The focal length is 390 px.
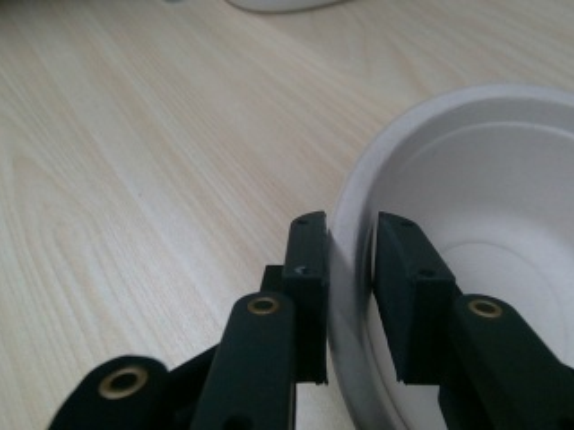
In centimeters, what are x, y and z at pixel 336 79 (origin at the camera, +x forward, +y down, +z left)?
(19.7, -6.9, -2.5)

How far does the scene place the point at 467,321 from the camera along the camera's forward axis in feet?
0.202

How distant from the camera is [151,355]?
156mm

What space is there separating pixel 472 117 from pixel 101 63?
20.4 cm

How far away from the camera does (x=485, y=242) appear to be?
0.497 ft

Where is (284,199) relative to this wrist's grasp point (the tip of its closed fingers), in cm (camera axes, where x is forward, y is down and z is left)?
(6.2, -1.3, 1.7)

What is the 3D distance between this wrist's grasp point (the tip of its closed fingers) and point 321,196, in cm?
6.2

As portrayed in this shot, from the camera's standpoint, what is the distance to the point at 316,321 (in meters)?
0.073

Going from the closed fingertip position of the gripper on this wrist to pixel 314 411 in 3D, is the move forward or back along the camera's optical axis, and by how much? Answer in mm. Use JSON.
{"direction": "forward", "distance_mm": 20}

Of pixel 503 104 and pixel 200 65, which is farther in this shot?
pixel 200 65

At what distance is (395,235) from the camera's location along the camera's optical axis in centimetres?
8.3

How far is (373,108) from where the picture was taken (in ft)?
0.610

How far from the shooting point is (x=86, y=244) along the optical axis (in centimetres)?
18.1

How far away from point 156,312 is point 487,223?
13.9cm

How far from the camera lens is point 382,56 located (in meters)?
0.198

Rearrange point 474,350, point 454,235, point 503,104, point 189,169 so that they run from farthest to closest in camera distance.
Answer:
1. point 189,169
2. point 454,235
3. point 503,104
4. point 474,350

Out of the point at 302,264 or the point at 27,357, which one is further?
the point at 27,357

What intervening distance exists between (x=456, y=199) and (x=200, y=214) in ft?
0.358

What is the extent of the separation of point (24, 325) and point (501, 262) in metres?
0.197

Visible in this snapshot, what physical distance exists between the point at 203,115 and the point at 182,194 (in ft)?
0.147

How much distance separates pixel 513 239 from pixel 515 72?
0.287 feet

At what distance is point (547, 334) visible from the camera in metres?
0.130

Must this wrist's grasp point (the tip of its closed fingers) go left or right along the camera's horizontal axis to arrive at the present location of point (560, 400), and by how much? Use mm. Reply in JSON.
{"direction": "right", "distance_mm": 18}

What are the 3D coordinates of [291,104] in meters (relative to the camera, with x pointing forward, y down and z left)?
(0.195, -0.055, -0.002)

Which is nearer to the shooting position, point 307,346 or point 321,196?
point 307,346

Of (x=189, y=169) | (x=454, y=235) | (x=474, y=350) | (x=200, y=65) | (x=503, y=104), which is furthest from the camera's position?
(x=200, y=65)

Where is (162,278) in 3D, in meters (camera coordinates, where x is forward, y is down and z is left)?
(0.168, 0.027, 0.052)
